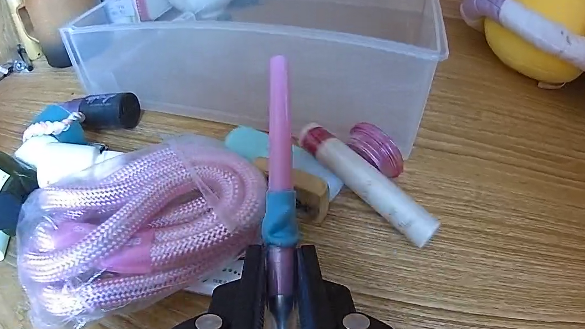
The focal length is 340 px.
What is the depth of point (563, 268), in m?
0.129
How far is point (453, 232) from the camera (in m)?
0.155
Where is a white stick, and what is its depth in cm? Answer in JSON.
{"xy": [376, 186], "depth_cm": 15.7}
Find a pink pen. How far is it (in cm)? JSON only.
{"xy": [279, 126], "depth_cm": 13.7}
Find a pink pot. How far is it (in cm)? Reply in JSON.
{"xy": [376, 146], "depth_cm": 17.1}
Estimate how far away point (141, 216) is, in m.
0.135
